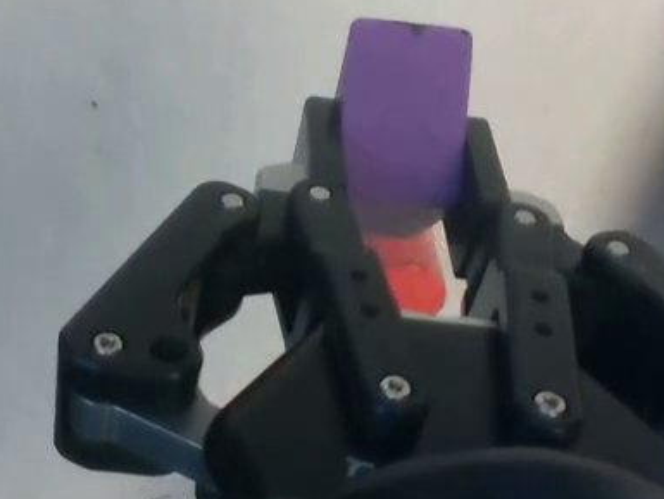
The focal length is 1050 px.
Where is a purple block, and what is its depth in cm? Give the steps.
Position in the image: (404, 82)
Edges: (395, 208), (408, 25)
Span in pixels = √((408 − 395)² + (208 − 25)²) = 183 px
True span ≈ 3.8 cm
Distance from the camera = focal length × true span ÷ span in pixels = 1050 × 3.8 ÷ 183 = 21.8 cm
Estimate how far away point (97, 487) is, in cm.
53.6
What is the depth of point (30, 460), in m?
0.525
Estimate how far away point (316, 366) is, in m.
0.149
